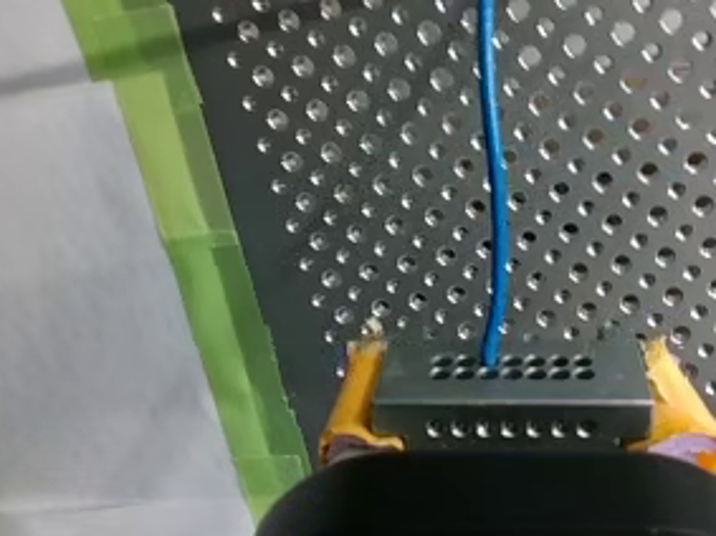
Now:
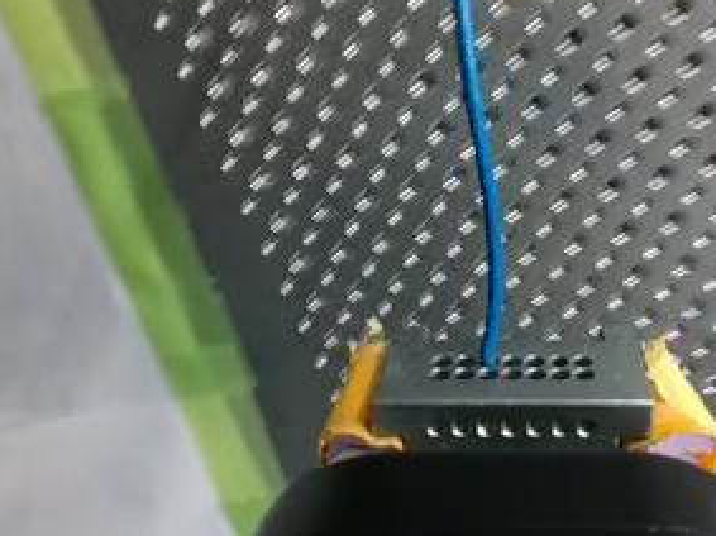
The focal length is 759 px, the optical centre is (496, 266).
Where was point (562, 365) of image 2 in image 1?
on the gripper
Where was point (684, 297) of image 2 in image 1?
hidden
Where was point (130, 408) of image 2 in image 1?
[203, 495]
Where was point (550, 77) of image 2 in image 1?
[588, 249]
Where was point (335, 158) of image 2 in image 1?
[404, 301]
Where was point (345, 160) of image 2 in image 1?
[412, 303]
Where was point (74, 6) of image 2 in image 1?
[202, 169]
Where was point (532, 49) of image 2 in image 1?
[575, 228]
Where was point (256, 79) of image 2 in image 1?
[345, 235]
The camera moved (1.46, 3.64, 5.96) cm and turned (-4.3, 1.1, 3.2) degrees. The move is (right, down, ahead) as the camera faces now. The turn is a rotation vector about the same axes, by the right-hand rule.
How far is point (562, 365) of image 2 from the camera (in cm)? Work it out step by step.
Match in image 1: it moves with the camera, so can't triangulate
Estimated depth ≈ 12.2 cm
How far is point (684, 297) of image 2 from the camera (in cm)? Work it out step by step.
Match in image 1: hidden, so can't triangulate
Estimated depth ≈ 32.1 cm
